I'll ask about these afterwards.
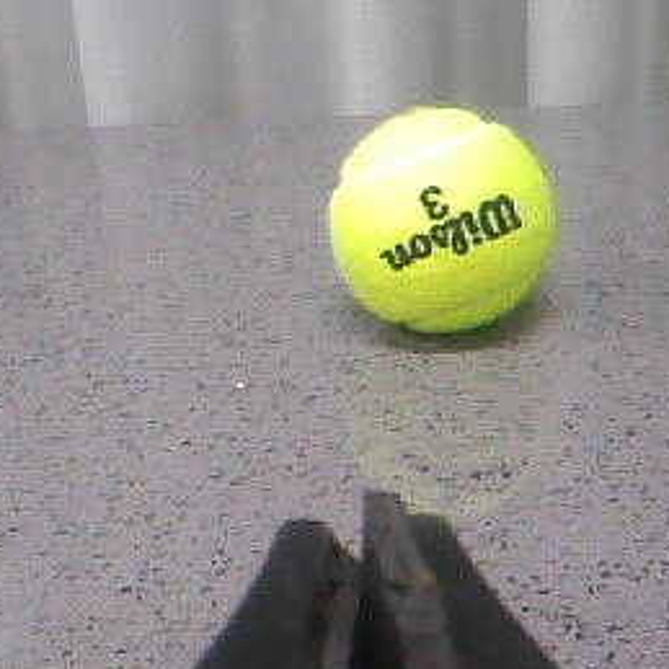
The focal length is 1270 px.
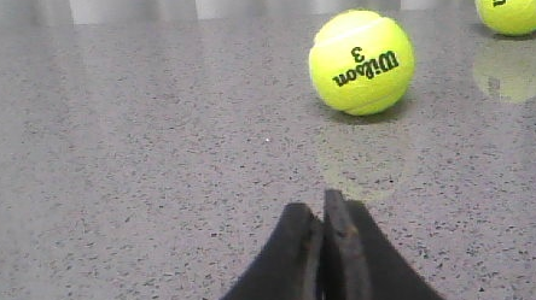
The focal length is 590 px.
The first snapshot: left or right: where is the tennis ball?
right

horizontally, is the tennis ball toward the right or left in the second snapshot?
right

